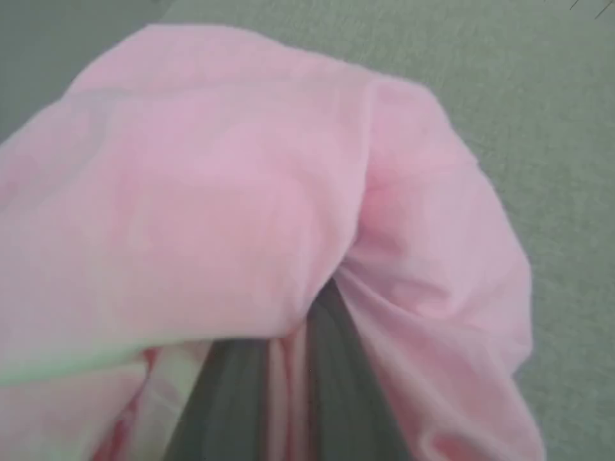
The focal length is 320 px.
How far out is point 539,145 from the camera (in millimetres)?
153

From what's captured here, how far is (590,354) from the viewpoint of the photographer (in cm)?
11.9

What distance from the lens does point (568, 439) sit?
0.11m

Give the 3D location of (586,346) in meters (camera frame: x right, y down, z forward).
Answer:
(0.100, 0.042, 0.120)

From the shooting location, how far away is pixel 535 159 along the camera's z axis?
0.491 ft

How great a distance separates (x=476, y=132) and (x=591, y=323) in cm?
9.0

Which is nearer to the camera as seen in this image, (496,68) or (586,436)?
(586,436)

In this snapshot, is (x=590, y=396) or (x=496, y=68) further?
(x=496, y=68)

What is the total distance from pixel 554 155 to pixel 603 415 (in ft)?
0.35

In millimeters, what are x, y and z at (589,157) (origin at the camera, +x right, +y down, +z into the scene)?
(130, -34, 152)

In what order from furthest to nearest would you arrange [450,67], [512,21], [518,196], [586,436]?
[512,21] > [450,67] > [518,196] > [586,436]

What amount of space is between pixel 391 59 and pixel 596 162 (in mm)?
110

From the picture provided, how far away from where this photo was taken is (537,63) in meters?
0.18

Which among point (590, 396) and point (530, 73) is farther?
point (530, 73)

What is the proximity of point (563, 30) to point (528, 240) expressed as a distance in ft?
0.52

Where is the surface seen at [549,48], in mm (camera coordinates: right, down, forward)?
(140, -105, 185)

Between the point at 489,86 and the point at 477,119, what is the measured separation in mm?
26

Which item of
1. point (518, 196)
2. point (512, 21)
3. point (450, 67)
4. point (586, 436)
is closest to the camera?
point (586, 436)

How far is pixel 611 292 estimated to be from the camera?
0.13 meters

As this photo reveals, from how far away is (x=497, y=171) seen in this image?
14.7cm

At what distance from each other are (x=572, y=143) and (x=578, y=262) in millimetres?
61

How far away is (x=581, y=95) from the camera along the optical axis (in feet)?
0.55

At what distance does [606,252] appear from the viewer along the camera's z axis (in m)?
0.13
